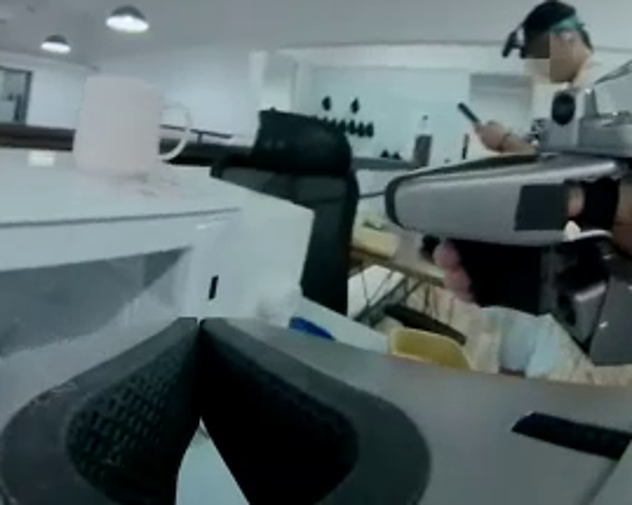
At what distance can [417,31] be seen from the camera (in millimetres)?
2767

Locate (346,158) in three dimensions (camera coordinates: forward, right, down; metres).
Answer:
(1.069, 0.099, -0.274)

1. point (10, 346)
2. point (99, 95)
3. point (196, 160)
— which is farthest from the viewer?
point (196, 160)

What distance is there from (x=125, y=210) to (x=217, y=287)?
0.375ft

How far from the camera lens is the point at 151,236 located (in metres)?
0.225

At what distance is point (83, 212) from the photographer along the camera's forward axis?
0.179 meters

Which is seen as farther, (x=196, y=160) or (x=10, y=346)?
(x=196, y=160)

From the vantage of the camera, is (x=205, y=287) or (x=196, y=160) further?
(x=196, y=160)

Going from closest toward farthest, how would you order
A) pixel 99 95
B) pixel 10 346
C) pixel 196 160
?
pixel 99 95 → pixel 10 346 → pixel 196 160

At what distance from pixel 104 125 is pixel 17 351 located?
27.1cm

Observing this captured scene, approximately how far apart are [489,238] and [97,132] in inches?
11.27

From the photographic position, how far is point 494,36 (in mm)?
2570

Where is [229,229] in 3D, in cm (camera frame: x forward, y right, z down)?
(28.3, -6.8, -1.7)

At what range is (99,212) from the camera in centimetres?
18.8

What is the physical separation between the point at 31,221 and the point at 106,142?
0.445 ft

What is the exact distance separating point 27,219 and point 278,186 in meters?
0.837

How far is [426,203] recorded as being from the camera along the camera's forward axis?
16.2 centimetres

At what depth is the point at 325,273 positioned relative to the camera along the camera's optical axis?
109.5 cm

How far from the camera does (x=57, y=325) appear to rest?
360mm

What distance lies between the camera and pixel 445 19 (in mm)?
2660

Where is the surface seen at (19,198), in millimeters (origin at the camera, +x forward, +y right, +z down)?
(166, -177, -23)

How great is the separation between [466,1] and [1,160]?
3430 millimetres
